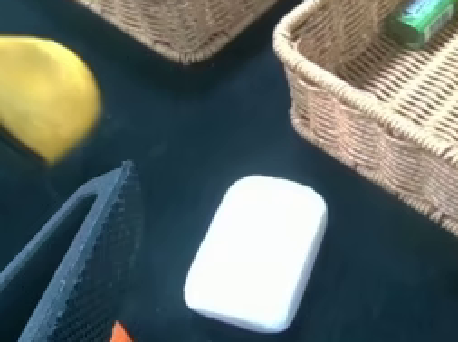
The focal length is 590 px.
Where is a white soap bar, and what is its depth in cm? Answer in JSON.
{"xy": [252, 265], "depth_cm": 31.5}
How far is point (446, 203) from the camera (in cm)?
32.1
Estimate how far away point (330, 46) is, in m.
0.378
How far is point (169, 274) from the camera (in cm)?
34.0
